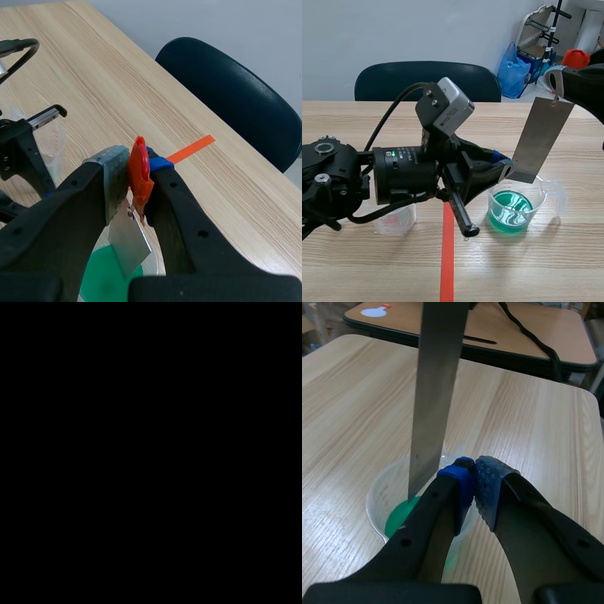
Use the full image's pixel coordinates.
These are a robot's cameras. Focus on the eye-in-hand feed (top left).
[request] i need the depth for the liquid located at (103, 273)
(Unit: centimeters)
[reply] Roughly 31.6 cm.
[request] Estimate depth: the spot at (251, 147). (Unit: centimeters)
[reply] It's about 52.4 cm away.
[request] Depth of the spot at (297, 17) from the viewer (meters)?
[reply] 0.850 m or so.
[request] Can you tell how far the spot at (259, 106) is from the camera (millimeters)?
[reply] Somewhere near 543 mm.
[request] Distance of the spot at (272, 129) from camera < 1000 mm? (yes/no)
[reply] Yes
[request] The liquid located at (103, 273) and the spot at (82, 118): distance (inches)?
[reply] 11.7 in
